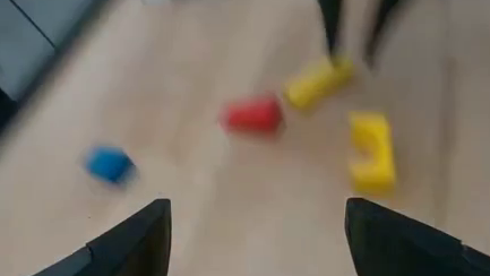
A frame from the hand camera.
> I'm wondering whether the red block at pixel (254, 115) is less wide than 0.02 m. (Y/N)
N
> How far should the jaws open to grab the blue block at pixel (110, 165)? No need to be exact.
About 0.04 m
> How much does the red block at pixel (254, 115) measure along its longest side? No need to be exact.
About 0.06 m
